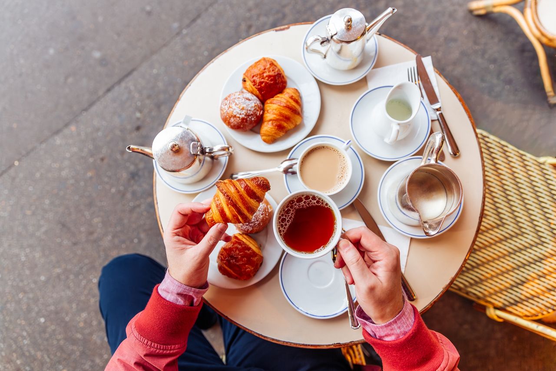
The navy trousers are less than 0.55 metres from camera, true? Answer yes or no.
No.

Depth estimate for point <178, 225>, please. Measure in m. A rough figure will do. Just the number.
0.76

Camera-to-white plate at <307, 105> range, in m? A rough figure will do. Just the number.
0.84

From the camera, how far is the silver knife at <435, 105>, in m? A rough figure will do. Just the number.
0.81

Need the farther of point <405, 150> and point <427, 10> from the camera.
point <427, 10>

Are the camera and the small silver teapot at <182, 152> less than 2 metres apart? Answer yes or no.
Yes.

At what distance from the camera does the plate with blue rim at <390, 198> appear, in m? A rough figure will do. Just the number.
0.79

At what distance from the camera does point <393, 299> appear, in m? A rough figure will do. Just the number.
0.70

